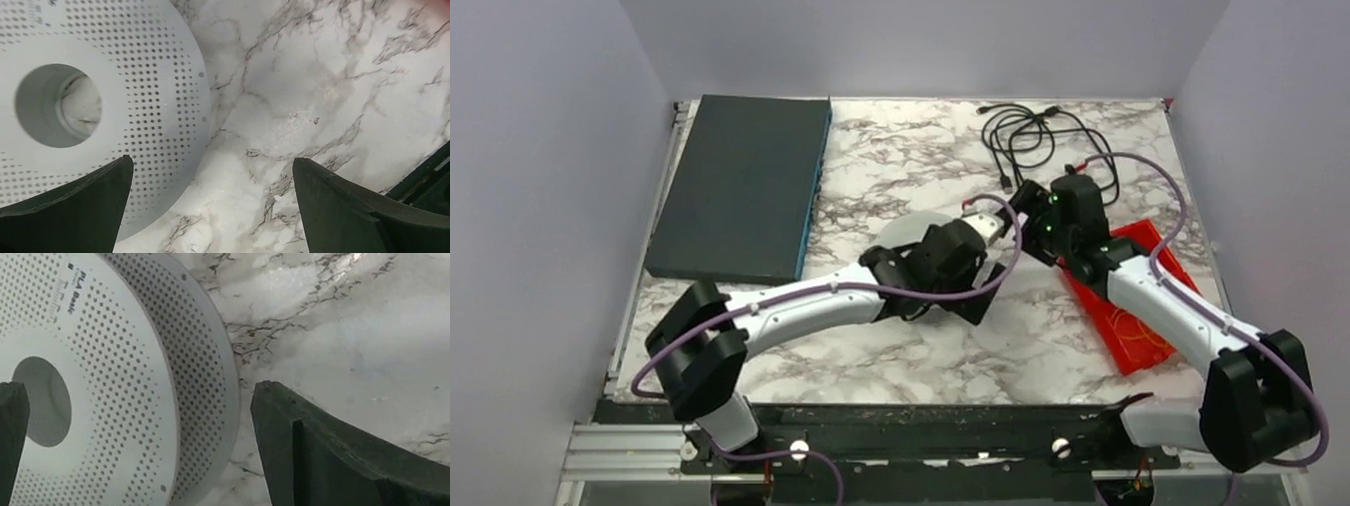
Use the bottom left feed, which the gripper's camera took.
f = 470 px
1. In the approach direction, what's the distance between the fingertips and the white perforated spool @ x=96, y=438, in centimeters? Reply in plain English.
The white perforated spool @ x=96, y=438: 3.6 centimeters.
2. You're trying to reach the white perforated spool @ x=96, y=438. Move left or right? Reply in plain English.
Left!
